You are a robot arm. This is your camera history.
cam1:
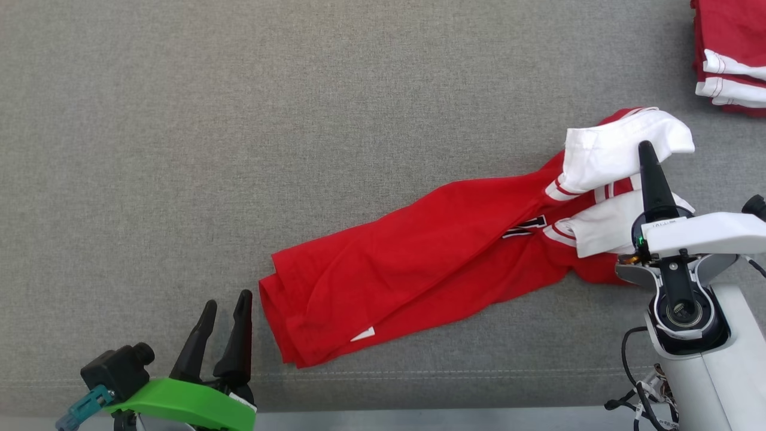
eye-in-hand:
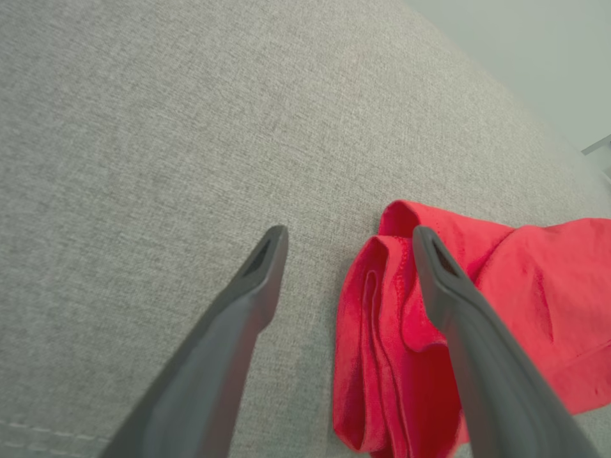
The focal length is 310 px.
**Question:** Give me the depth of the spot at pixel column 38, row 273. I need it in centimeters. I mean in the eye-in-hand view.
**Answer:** 10.5

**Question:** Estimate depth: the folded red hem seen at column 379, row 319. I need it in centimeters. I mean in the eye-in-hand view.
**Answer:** 13.2

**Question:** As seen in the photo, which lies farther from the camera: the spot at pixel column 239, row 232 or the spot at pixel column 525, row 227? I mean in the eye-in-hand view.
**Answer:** spot at pixel column 525, row 227

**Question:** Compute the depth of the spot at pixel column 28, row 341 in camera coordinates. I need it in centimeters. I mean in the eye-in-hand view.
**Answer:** 10.2

